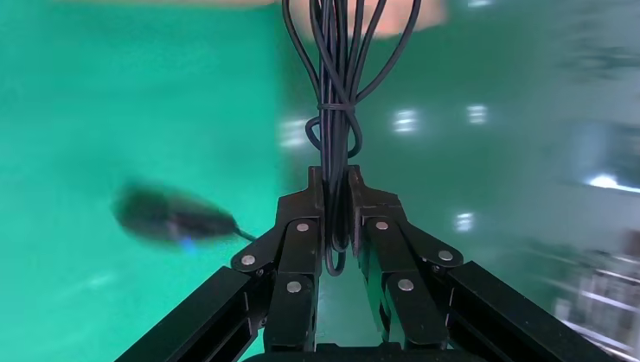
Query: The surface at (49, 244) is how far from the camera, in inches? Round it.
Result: 12in
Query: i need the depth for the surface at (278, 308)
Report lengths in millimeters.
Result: 83mm
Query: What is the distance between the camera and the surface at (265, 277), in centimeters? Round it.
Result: 10cm
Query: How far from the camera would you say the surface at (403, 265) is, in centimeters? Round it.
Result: 10cm
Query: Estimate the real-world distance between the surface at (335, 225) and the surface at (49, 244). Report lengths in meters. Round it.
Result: 0.29m
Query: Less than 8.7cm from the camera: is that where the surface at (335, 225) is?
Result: no
